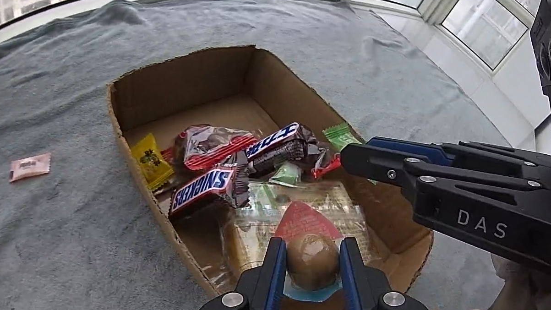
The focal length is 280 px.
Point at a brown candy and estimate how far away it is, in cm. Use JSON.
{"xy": [312, 256], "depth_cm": 11.3}
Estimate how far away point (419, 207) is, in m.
0.11
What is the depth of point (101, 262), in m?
0.16
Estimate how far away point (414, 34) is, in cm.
102.9
